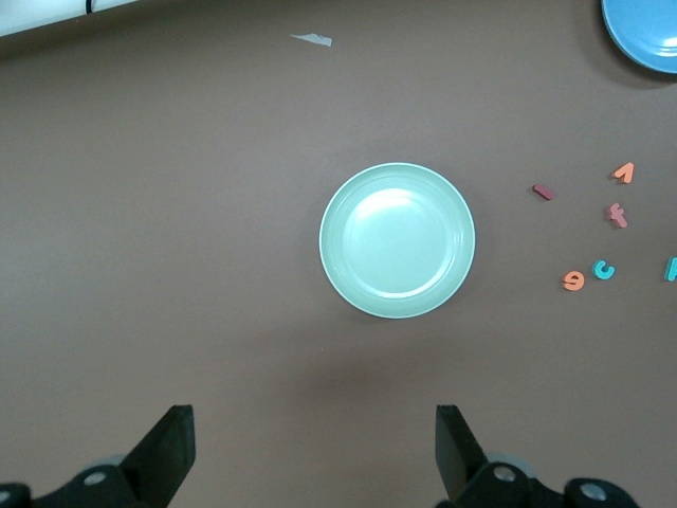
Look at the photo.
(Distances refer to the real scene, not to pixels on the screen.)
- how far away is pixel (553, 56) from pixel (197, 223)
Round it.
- Estimated: 51 centimetres.
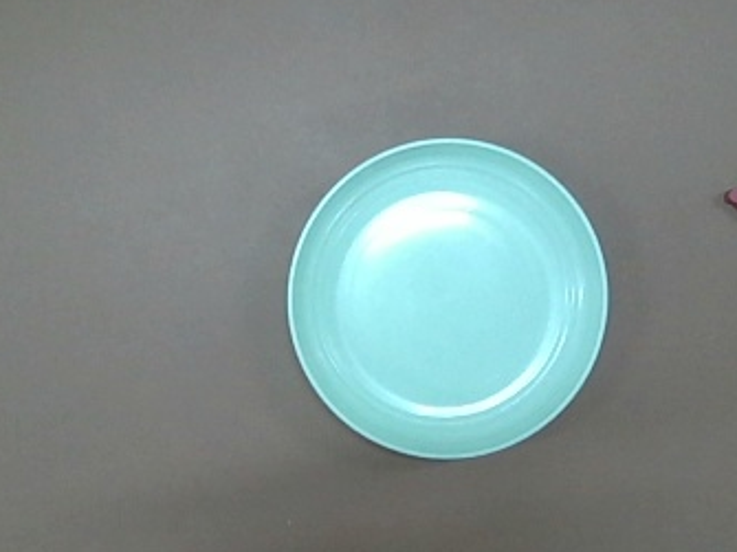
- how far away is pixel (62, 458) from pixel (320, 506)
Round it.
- Estimated: 17 centimetres.
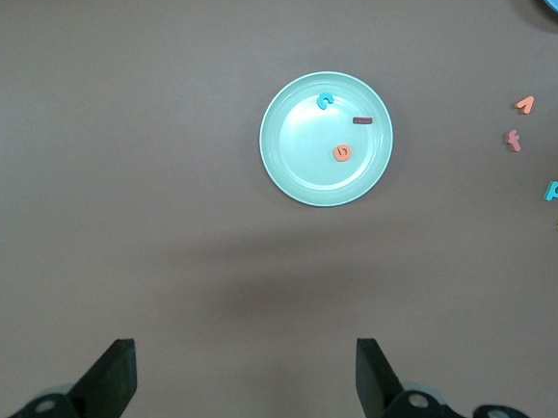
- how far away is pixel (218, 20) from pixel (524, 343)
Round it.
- Estimated: 72 centimetres.
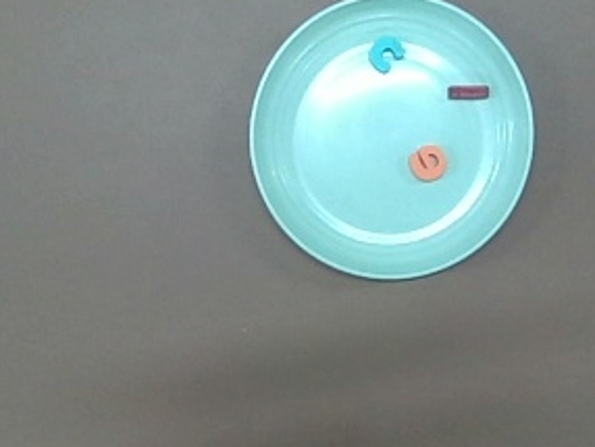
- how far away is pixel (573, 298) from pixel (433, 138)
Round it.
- Estimated: 16 centimetres.
